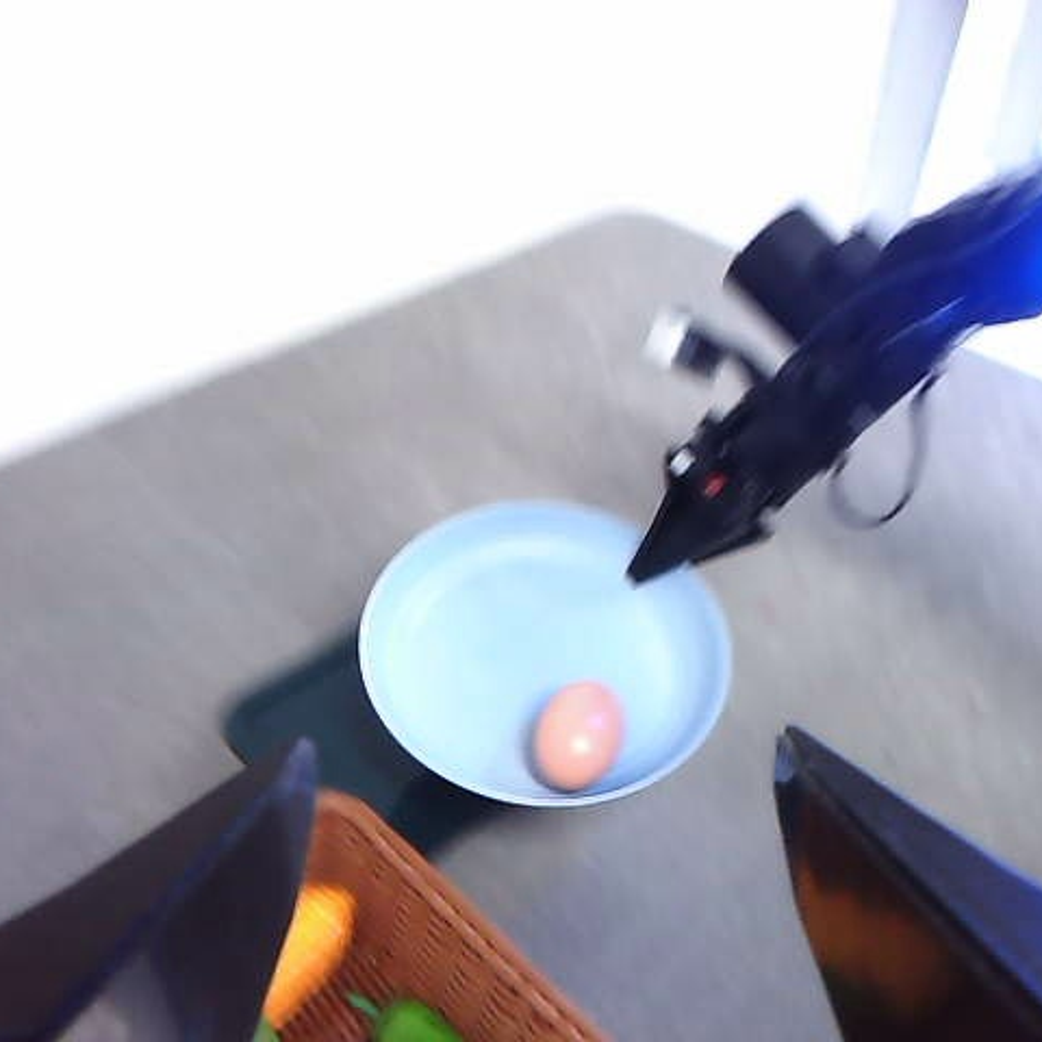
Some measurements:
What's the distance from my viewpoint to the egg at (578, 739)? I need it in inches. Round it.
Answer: 22 in
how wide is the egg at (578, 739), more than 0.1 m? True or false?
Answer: false
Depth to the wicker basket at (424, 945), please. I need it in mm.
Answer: 473 mm
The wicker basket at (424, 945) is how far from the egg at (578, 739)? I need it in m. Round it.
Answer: 0.13 m
